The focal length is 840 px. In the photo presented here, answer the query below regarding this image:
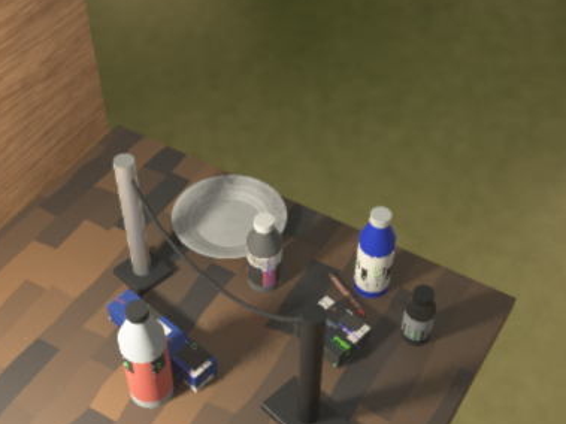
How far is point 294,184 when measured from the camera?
244.5 cm

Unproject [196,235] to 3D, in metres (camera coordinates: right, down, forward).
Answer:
(-0.143, 0.038, 1.385)

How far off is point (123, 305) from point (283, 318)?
1.021 ft

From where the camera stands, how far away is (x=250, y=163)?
2504 mm

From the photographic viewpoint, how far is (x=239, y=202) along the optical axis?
4.733 feet

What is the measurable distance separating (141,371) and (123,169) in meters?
0.274

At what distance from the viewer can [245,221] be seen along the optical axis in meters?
1.411

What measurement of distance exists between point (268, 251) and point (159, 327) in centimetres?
22.9

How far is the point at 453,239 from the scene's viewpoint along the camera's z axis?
2.303 metres

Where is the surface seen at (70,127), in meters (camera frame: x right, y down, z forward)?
(-0.388, -0.154, 1.529)

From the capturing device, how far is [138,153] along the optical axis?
1.532m

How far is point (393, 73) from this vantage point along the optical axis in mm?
2808

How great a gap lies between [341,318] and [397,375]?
0.115 meters

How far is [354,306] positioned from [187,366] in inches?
11.02

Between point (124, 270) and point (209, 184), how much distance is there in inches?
9.01

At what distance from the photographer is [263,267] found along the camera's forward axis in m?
1.269

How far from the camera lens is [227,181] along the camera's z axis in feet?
4.781

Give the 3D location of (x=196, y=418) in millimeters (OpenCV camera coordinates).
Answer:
(-120, 287, 1158)
